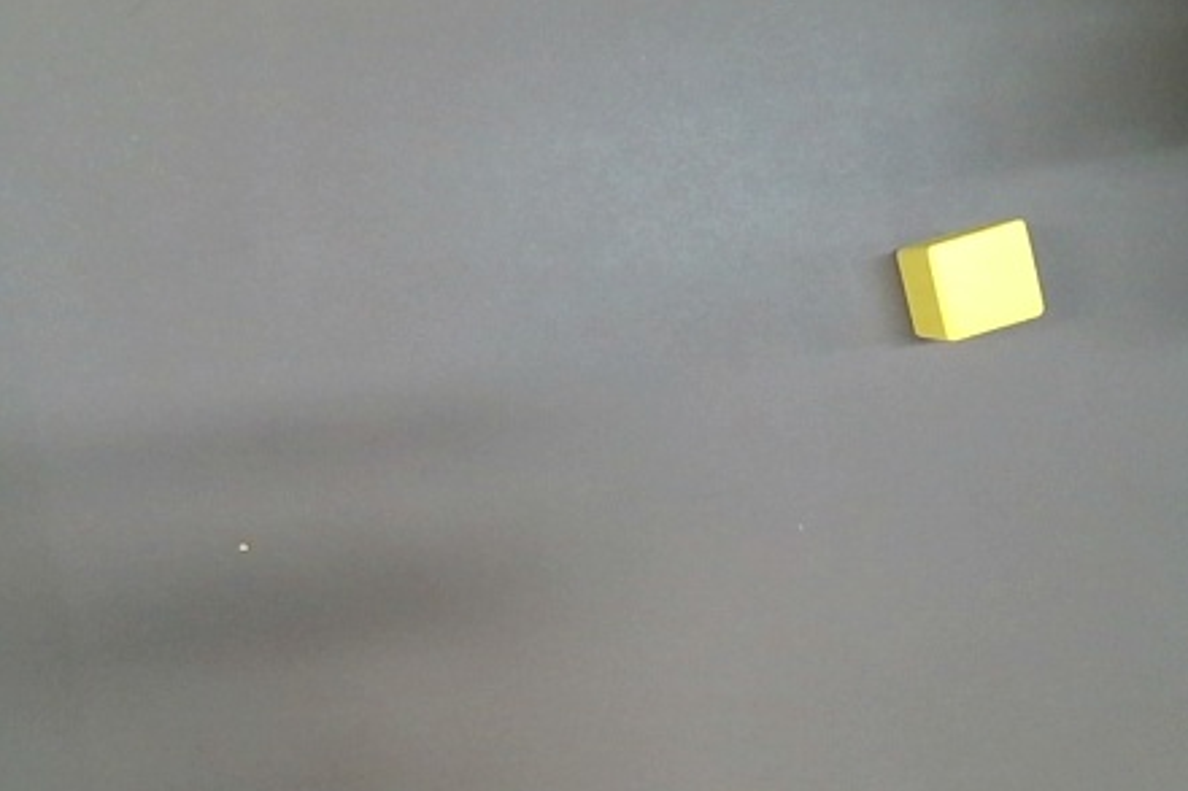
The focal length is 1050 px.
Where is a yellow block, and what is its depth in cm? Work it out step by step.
Position in the image: (976, 279)
Edge pixels: (960, 236), (984, 333)
Apparent span = sqrt((984 - 960)**2 + (333 - 236)**2) = 100 px
Actual span ~ 5.0 cm
Depth = focal length * actual span / apparent span = 1050 * 5.0 / 100 = 52.5 cm
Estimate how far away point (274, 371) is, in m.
0.575
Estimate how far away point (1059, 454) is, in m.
0.572
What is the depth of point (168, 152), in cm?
55.9
